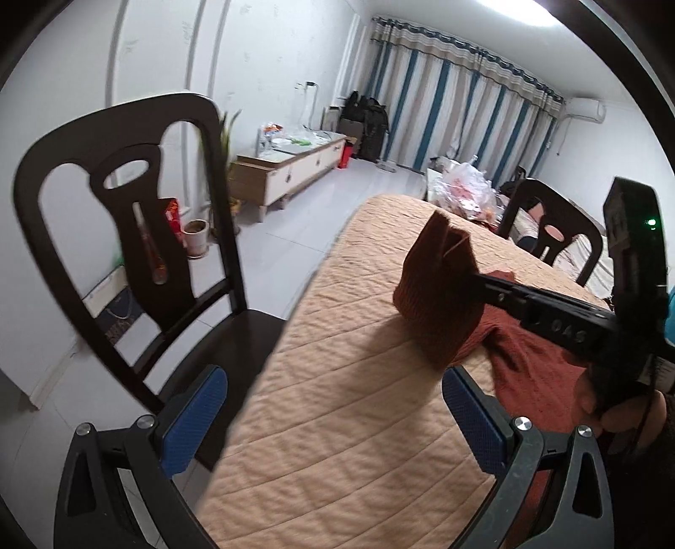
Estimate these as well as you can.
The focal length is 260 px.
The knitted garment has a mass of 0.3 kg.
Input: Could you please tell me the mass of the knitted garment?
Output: 0.3 kg
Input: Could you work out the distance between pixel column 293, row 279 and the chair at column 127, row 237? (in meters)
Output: 1.07
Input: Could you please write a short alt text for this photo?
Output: A gripper holds up part of a reddish-brown garment over a table with a quilted cover.
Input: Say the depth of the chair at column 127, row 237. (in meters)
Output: 0.30
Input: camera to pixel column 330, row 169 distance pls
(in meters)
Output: 2.74
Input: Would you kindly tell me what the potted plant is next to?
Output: The potted plant is next to the low cabinet along the wall.
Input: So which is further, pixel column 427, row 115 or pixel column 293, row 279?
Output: pixel column 427, row 115
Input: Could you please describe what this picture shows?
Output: The picture shows a room with a table under a beige quilted cover, dark wooden chairs, striped curtains and a low cabinet, while a hand-held gripper lifts part of a reddish-brown garment in the foreground.
